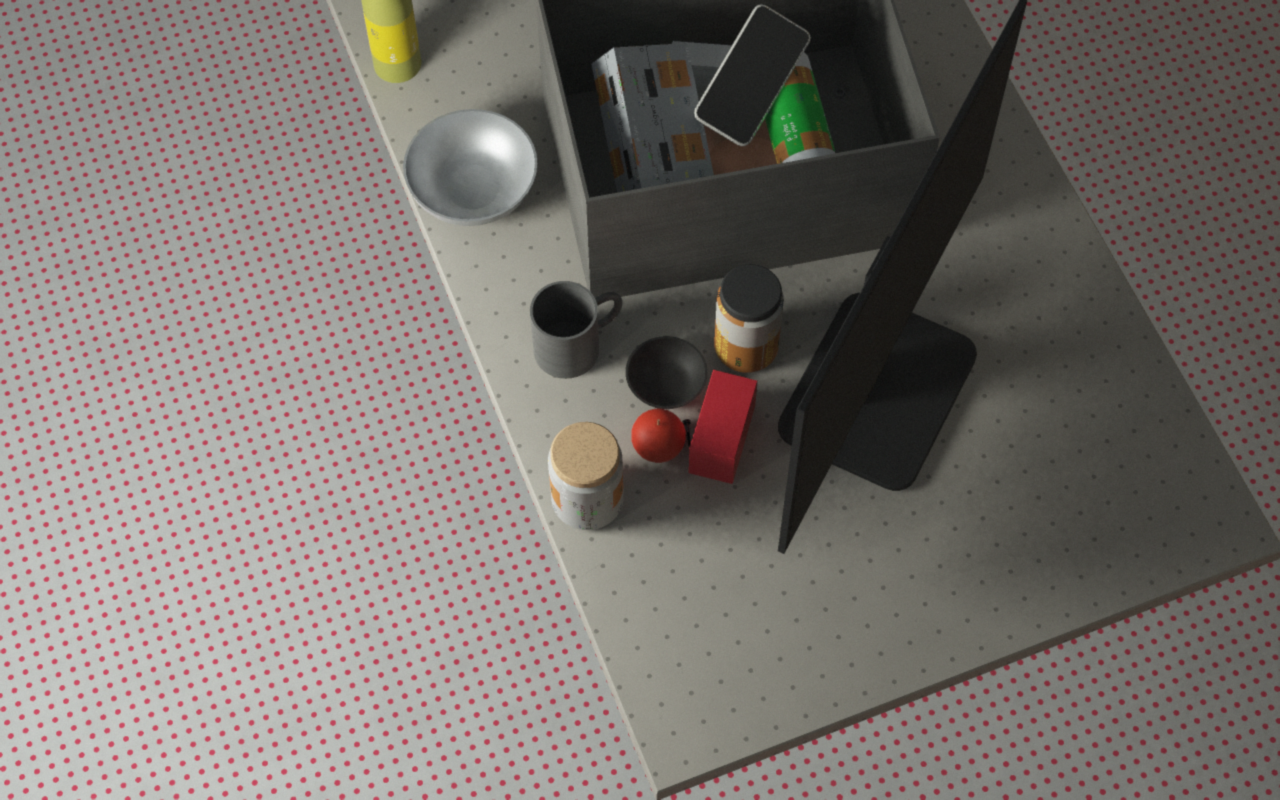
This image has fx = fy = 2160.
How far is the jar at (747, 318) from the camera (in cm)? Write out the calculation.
Real span ≈ 7.3 cm
Opposite edges: (716, 316), (781, 321)
Span in the image = √((781 - 716)² + (321 - 316)²) = 65 px
Distance from the camera = focal length × real span / span in the image = 2160 × 7.3 / 65 = 242.6 cm
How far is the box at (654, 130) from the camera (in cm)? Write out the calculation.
Real span ≈ 16.0 cm
Opposite edges: (638, 46), (665, 183)
Span in the image = √((665 - 638)² + (183 - 46)²) = 140 px
Distance from the camera = focal length × real span / span in the image = 2160 × 16.0 / 140 = 246.9 cm
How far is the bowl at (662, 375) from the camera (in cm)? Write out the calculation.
Real span ≈ 9.0 cm
Opposite edges: (639, 399), (693, 345)
Span in the image = √((693 - 639)² + (399 - 345)²) = 76 px
Distance from the camera = focal length × real span / span in the image = 2160 × 9.0 / 76 = 255.8 cm
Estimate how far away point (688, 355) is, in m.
2.500
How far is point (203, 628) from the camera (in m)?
3.162
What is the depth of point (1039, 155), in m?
2.646
